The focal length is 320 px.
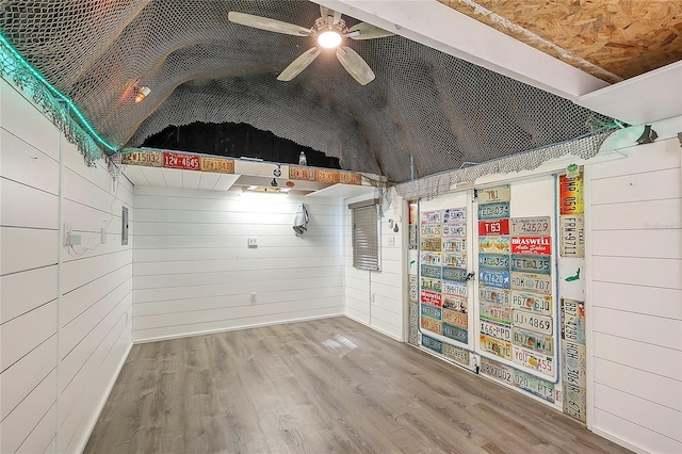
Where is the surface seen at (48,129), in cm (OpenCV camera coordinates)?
(-146, -49, 158)

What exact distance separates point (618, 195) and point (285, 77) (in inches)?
96.8

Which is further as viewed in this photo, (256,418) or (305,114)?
(305,114)

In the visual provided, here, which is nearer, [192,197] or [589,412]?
[589,412]

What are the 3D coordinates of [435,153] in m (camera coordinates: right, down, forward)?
(0.98, -0.76, 3.29)

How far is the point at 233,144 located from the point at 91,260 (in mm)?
2069

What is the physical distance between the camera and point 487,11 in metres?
1.27

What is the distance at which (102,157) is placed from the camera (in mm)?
2582

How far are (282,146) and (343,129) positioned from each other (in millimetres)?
875

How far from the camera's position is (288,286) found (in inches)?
196

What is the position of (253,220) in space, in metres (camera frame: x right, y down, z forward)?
(-1.31, -0.10, 4.76)

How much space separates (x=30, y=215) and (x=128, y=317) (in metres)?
2.85

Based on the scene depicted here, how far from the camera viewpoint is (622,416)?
208 cm

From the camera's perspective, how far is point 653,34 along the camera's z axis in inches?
57.2

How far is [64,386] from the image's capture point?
69.1 inches

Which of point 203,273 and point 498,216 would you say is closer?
point 498,216

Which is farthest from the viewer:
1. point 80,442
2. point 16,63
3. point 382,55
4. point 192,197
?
point 192,197

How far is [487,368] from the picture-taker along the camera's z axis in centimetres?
304

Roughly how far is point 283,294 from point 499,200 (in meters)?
3.34

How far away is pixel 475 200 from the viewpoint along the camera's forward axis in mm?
3172

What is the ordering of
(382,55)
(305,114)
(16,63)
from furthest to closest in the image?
(305,114), (382,55), (16,63)

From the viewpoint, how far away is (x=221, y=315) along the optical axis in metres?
4.54

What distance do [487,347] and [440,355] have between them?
66 centimetres
